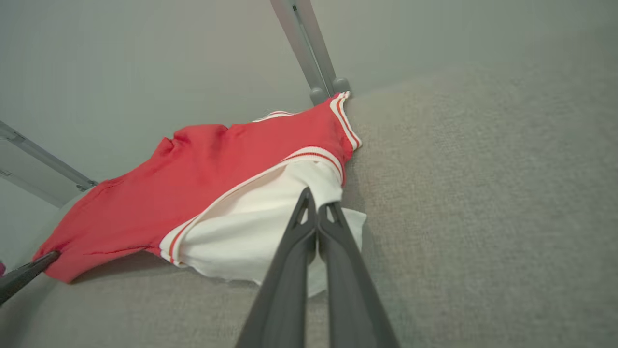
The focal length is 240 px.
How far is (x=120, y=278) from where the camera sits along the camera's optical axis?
0.770 ft

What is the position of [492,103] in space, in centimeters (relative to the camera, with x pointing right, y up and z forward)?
(15.8, 6.0, 19.9)

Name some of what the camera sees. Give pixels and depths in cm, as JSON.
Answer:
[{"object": "grey metal post", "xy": [305, 50], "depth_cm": 55.2}]

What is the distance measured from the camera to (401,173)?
18.6 centimetres

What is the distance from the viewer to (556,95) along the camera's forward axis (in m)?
0.181

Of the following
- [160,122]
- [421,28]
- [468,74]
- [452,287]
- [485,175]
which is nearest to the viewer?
[452,287]

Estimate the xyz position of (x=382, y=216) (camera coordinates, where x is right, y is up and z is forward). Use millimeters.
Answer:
(53, -31, 169)

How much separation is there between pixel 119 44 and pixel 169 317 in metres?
0.633

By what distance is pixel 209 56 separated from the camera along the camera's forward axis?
561 mm

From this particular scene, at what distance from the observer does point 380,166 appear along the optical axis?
198 millimetres

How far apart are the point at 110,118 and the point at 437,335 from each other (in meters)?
0.884

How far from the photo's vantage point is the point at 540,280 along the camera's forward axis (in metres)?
0.115

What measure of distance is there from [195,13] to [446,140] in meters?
0.559

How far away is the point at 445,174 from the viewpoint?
0.565ft

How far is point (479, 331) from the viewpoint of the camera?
11.2 cm

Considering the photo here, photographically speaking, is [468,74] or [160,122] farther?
[160,122]

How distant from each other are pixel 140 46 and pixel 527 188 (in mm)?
725

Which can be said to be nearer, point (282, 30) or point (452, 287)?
point (452, 287)
